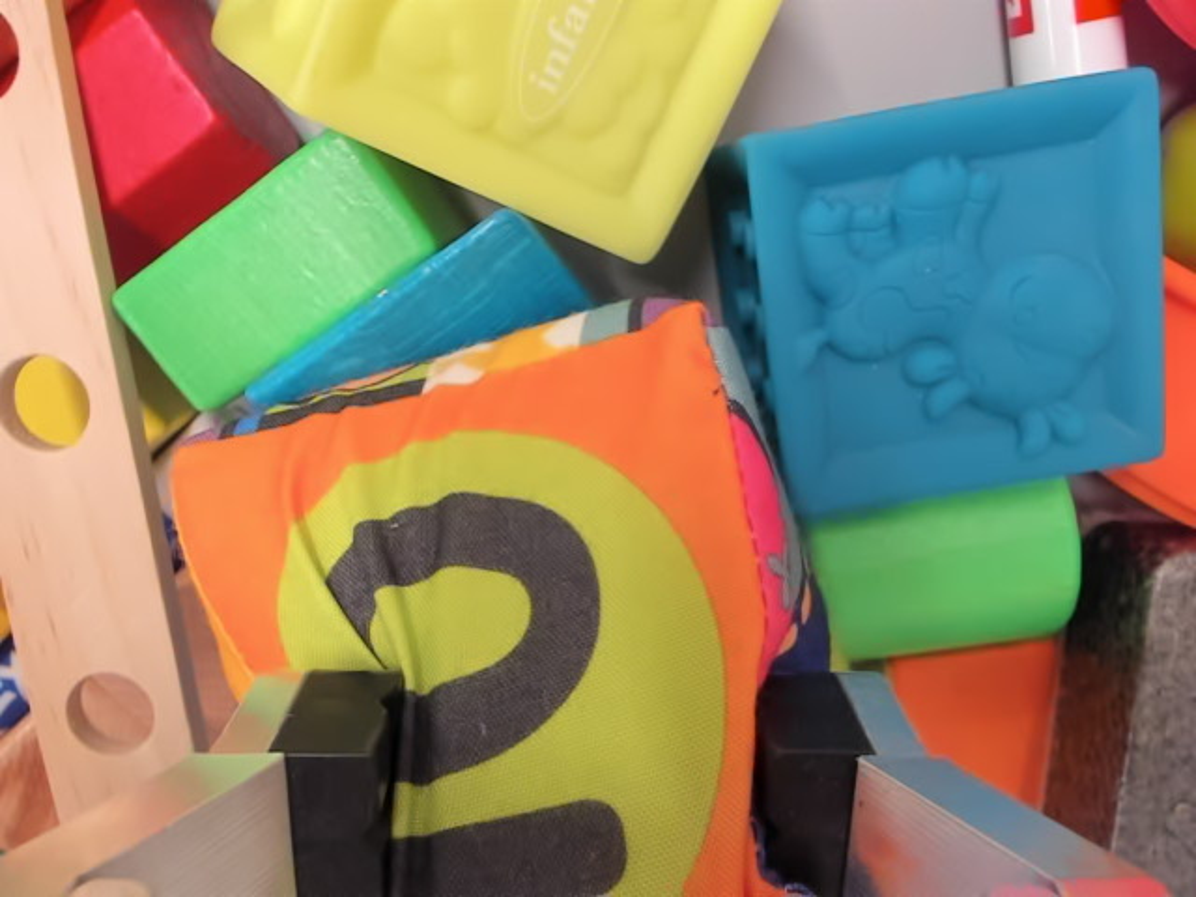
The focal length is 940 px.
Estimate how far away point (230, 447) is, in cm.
11.3
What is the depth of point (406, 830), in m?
0.101
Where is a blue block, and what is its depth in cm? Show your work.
Position in the image: (940, 270)
Opposite edges: (924, 106), (991, 487)
Size in the image = √((991 − 924)² + (487 − 106)²) = 387 px
True size ≈ 5.5 cm
Distance from the camera = focal length × true size ÷ size in the image = 940 × 5.5 ÷ 387 = 13.4 cm
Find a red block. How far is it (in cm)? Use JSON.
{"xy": [184, 129], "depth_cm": 14.1}
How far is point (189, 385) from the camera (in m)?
0.142
